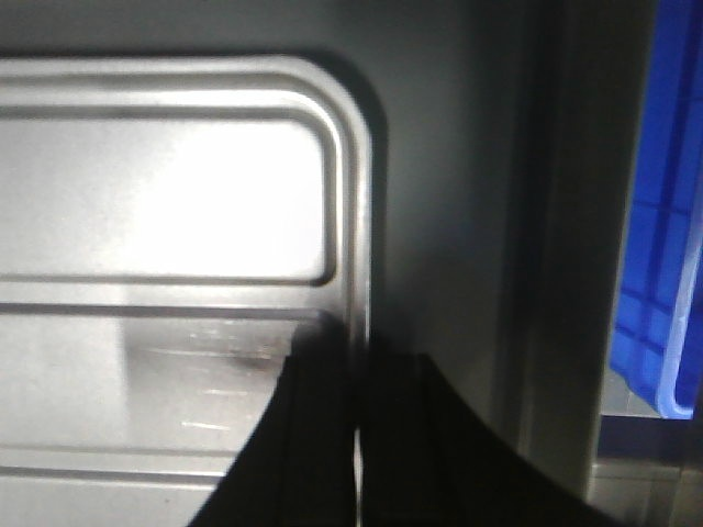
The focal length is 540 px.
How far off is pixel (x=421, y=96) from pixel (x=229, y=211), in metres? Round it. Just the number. 0.05
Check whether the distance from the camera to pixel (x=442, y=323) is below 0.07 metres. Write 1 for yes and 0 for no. 0
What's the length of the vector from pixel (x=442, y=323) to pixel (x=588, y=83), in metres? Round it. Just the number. 0.06
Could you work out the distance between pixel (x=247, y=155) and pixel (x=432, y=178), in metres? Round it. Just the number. 0.04
